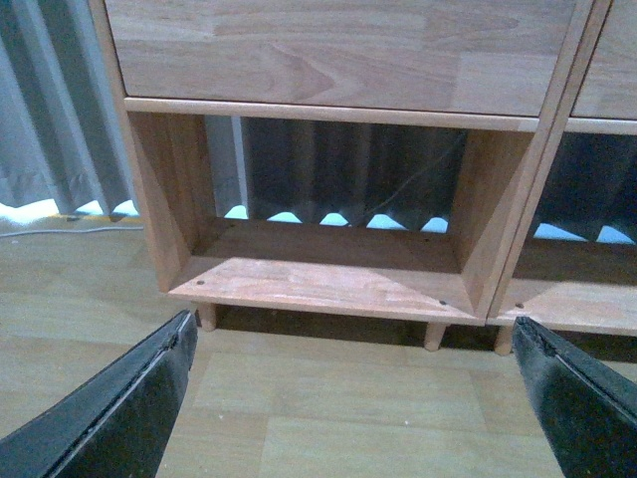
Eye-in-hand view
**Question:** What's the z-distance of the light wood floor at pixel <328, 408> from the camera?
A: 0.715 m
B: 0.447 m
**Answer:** A

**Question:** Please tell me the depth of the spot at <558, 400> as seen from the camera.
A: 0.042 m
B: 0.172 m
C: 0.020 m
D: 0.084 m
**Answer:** D

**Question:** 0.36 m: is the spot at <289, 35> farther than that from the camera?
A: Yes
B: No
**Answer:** A

